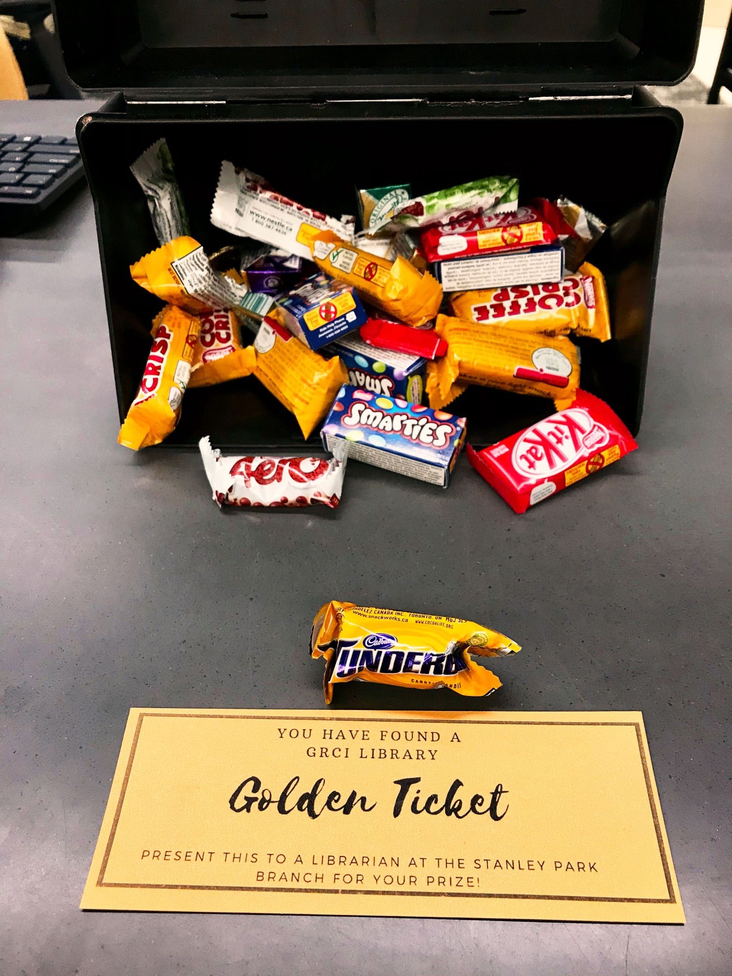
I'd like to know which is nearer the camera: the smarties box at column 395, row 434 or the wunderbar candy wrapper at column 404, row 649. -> The wunderbar candy wrapper.
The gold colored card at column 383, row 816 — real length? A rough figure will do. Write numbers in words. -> Seven inches.
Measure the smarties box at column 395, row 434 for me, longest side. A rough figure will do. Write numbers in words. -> Two inches.
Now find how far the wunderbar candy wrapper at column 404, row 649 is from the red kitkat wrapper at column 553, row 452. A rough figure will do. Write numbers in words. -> Five inches.
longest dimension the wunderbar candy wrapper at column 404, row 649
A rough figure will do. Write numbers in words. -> Three inches.
